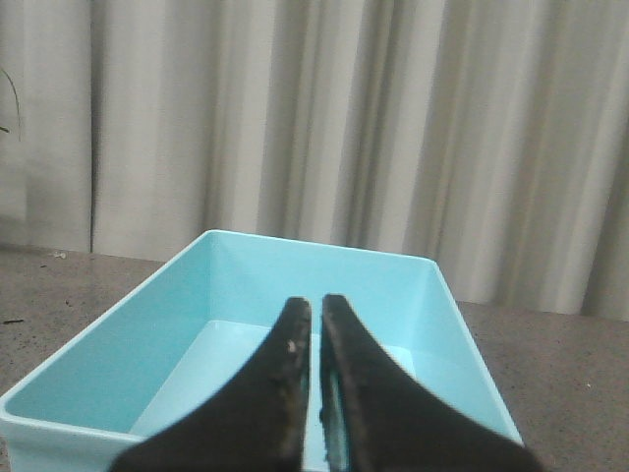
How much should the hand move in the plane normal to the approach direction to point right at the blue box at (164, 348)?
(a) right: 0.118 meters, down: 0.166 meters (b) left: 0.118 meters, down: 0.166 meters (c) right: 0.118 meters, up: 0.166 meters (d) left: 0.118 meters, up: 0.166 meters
(b) left: 0.118 meters, down: 0.166 meters
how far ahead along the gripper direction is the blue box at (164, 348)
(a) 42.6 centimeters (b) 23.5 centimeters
(b) 23.5 centimeters
